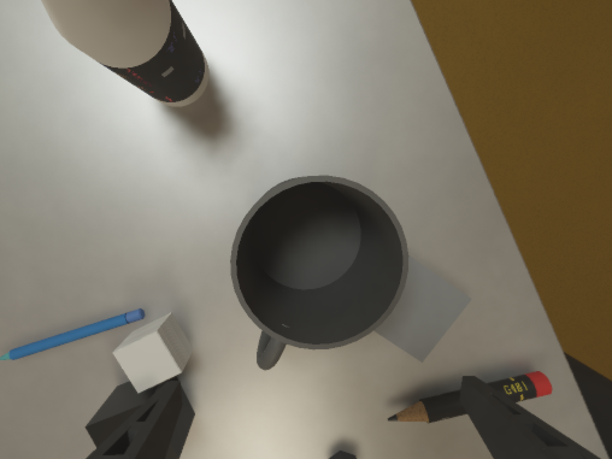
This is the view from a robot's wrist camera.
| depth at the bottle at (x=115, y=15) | 13.3 centimetres |
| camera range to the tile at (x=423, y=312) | 28.7 centimetres |
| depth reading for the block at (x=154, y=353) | 24.2 centimetres |
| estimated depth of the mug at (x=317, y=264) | 27.5 centimetres |
